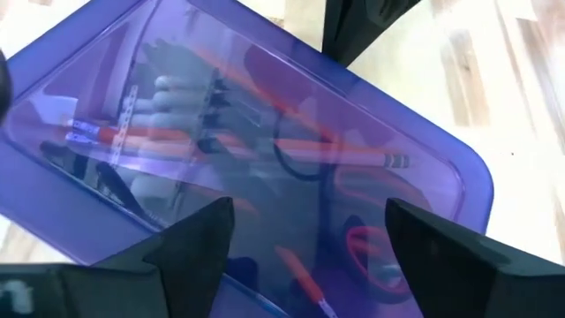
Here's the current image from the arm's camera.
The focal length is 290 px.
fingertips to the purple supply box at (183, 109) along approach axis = 5.8 centimeters
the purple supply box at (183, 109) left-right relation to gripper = left
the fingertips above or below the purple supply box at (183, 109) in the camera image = below
